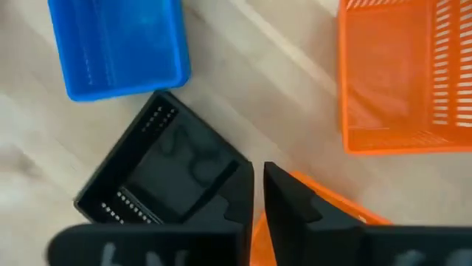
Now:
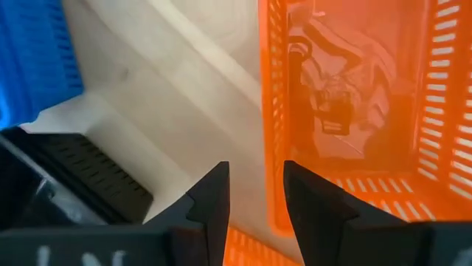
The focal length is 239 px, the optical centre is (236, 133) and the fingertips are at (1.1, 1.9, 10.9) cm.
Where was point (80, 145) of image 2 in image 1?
[188, 112]
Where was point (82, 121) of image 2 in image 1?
[188, 99]
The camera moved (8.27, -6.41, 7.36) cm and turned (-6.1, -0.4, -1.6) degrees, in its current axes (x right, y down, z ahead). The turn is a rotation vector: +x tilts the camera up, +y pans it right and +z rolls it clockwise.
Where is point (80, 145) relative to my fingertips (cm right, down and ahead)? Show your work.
Match in image 1: (188, 112)
Lens distortion: small
Without the rotation = (188, 112) rotated by (6.1, 0.4, 1.6) degrees = (190, 85)
Shift in x = 190 - 80 = 110 px
Pixels from centre = 190 - 236 = -46 px
Depth = (focal length × move right - pixels from centre × move ahead) / shift = (239 × 8.27 - (-46) × 7.36) / 110 = (1976.53 - (-338.56)) / 110 = 2315.09 / 110 = 21.0 cm
Right of the camera = (x - centre x) × depth / focal length = (80 - 236) × 21.0 / 239 = -13.7 cm
Down from the camera = (y - centre y) × depth / focal length = (145 - 133) × 21.0 / 239 = 1.1 cm
From the fingertips = (right, down, depth) - fingertips = (-13.7, 1.1, 21.0) - (1.1, 1.9, 10.9) = (-14.8, -0.8, 10.1) cm
Between the fingers? no
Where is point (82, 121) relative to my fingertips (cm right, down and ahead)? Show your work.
Match in image 1: (188, 99)
Lens distortion: small
Without the rotation = (188, 99) rotated by (6.1, 0.4, 1.6) degrees = (190, 71)
Shift in x = 190 - 82 = 108 px
Pixels from centre = 190 - 236 = -46 px
Depth = (focal length × move right - pixels from centre × move ahead) / shift = (239 × 8.27 - (-46) × 7.36) / 108 = (1976.53 - (-338.56)) / 108 = 2315.09 / 108 = 21.4 cm
Right of the camera = (x - centre x) × depth / focal length = (82 - 236) × 21.4 / 239 = -13.8 cm
Down from the camera = (y - centre y) × depth / focal length = (121 - 133) × 21.4 / 239 = -1.1 cm
From the fingertips = (right, down, depth) - fingertips = (-13.8, -1.1, 21.4) - (1.1, 1.9, 10.9) = (-14.9, -3.0, 10.5) cm
Between the fingers? no
